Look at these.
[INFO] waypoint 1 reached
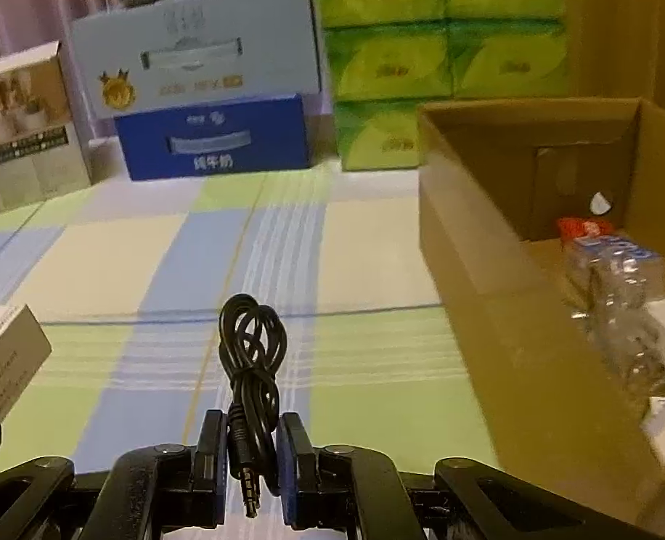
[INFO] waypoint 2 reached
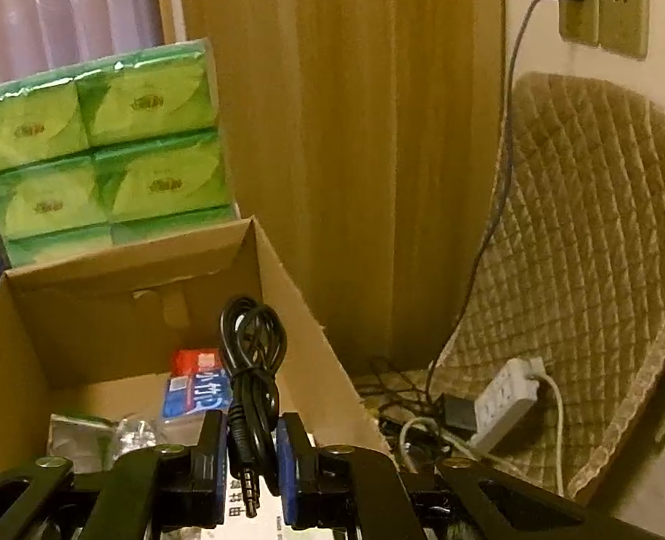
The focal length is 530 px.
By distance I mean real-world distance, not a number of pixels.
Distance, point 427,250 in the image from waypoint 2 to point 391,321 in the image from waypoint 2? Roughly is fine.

approximately 0.15 meters

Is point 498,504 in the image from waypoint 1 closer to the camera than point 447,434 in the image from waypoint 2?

yes

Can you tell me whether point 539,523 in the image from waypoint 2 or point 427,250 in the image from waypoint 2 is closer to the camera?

point 539,523 in the image from waypoint 2

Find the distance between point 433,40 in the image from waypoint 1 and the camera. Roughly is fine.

approximately 0.52 meters

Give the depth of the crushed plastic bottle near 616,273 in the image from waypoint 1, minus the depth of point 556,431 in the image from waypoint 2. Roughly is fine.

-0.38 meters

